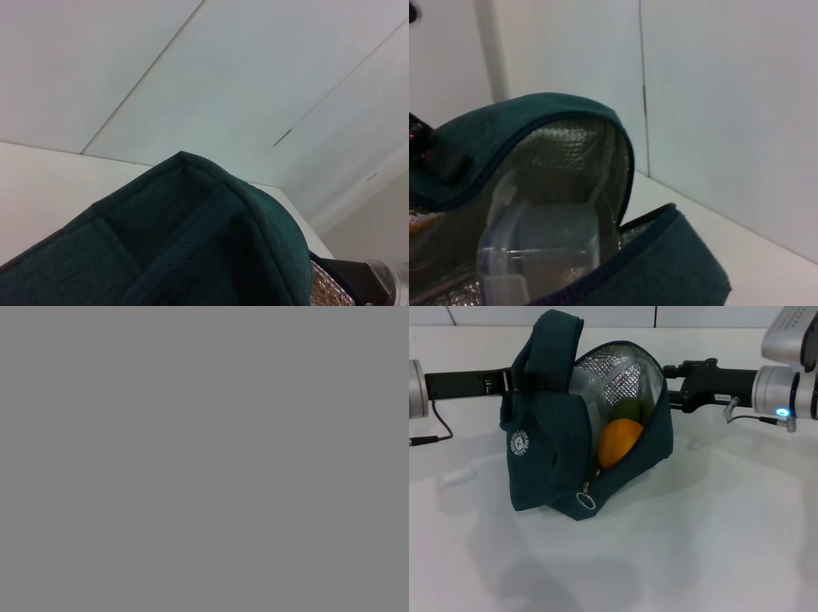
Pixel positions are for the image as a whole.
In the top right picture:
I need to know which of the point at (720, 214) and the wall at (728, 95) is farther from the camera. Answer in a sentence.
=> As for the point at (720, 214) and the wall at (728, 95), the farther away is the point at (720, 214).
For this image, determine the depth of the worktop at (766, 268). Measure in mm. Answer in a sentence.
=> In this image, the depth of the worktop at (766, 268) is roughly 391 millimetres.
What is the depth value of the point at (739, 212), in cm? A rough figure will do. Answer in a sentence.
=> In camera coordinates, the point at (739, 212) has a depth of 45 centimetres.
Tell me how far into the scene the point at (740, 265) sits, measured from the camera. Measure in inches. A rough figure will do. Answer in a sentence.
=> The point at (740, 265) appears at a camera distance of 16 inches.
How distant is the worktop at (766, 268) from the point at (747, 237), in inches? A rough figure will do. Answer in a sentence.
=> distance from the point at (747, 237) to the worktop at (766, 268) is roughly 2 inches
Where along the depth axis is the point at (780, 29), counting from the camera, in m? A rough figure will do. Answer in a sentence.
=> The z-distance from the camera to the point at (780, 29) is 0.35 metres.
